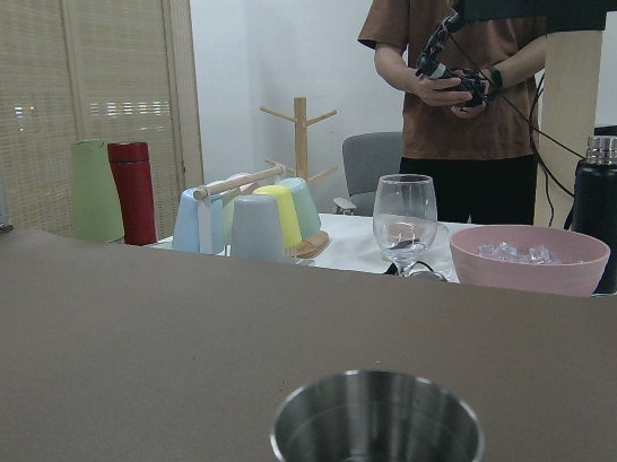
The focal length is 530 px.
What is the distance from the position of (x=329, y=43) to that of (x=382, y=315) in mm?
2227

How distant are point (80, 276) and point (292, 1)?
7.266 feet

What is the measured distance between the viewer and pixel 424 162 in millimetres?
1475

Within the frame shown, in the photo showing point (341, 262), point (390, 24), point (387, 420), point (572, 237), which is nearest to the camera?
point (387, 420)

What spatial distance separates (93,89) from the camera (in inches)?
62.51

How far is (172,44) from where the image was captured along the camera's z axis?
73.62 inches

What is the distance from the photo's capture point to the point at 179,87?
1.941 m

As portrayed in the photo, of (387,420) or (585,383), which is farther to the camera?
(585,383)

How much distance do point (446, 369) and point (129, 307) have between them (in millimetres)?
294

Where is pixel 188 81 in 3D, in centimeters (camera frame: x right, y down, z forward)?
(-46.0, -57.1, 201.6)

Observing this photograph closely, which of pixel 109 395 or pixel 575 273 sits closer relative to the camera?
pixel 109 395

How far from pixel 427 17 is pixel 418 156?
36.4 centimetres

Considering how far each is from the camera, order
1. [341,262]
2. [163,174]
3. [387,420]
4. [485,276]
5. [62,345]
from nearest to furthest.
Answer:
[387,420] < [62,345] < [485,276] < [341,262] < [163,174]

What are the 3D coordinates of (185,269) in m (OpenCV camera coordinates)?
(-0.138, 0.043, 0.595)

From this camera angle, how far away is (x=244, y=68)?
263.2cm

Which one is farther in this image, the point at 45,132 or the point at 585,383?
the point at 45,132

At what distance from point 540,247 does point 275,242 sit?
1.220 feet

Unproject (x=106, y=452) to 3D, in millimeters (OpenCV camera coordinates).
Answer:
(-111, 122, 292)

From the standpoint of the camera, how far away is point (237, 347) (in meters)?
0.409

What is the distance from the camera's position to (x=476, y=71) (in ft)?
4.157

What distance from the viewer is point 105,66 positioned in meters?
1.622

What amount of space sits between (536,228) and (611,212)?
0.331ft

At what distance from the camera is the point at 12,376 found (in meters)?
0.375
